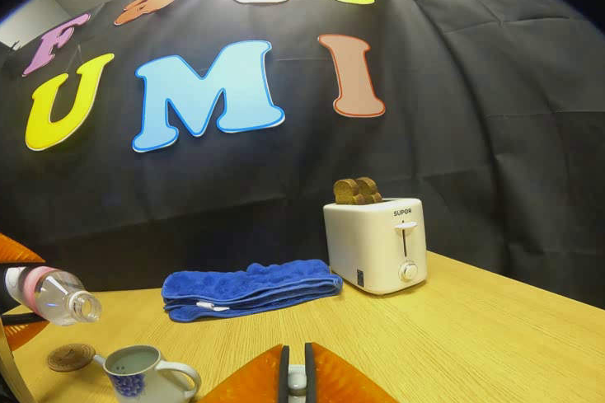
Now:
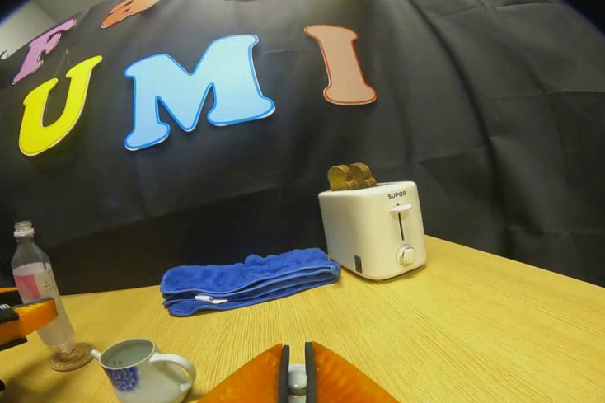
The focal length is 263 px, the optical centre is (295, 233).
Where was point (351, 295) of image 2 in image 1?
[352, 308]
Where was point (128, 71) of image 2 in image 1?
[139, 71]
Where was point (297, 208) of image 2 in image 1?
[300, 219]
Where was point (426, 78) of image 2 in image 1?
[435, 93]
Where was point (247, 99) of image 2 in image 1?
[258, 107]
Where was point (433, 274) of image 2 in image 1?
[432, 290]
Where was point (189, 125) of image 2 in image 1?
[198, 130]
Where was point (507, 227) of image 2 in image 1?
[507, 245]
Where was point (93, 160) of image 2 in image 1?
[100, 159]
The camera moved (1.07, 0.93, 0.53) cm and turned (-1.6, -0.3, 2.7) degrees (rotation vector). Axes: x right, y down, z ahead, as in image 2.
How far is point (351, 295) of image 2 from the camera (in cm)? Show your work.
Same point in image 1: (352, 308)
Lens distortion: too large to triangulate
Depth by eye ≈ 38.7 cm
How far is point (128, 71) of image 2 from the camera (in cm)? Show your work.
Same point in image 1: (139, 71)
Lens distortion: too large to triangulate
Depth by eye ≈ 49.0 cm
